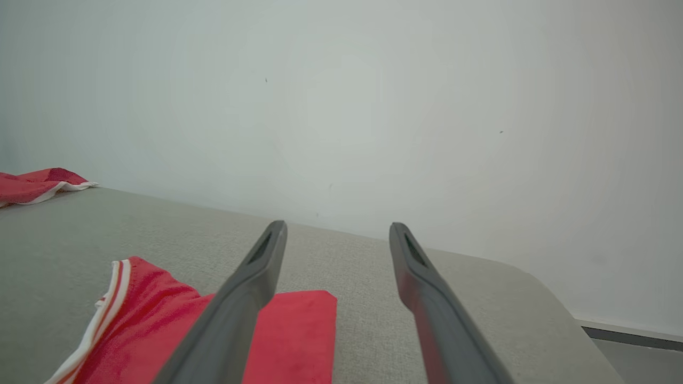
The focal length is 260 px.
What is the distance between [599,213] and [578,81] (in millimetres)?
331

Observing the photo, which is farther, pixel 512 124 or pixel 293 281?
pixel 512 124

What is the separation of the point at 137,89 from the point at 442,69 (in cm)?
80.0

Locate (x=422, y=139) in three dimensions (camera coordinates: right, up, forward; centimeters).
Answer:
(20.0, 12.2, 62.8)

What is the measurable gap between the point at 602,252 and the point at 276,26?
39.18 inches

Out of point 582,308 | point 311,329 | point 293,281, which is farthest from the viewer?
point 582,308

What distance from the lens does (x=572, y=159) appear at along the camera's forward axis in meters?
0.585

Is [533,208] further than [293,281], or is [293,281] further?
[533,208]

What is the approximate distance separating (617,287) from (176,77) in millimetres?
1335

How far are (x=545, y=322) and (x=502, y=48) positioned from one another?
20.39 inches

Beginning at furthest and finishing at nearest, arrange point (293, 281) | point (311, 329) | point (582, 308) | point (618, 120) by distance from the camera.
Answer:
point (582, 308)
point (618, 120)
point (293, 281)
point (311, 329)

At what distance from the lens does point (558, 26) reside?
0.503m

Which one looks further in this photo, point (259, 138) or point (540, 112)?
point (259, 138)

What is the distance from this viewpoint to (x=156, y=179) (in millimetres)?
815

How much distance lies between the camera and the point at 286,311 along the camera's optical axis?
0.824 ft

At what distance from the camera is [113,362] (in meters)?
0.188

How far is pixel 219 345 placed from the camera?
59 mm

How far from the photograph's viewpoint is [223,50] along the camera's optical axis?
633mm

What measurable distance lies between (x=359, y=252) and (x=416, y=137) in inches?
13.64

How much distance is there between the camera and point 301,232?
449mm

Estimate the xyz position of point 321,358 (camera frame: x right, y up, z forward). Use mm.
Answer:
(-14, -137, 211)

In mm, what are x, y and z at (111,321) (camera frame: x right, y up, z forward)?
(-187, -108, 207)

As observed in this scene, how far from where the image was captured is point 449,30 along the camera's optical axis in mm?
539
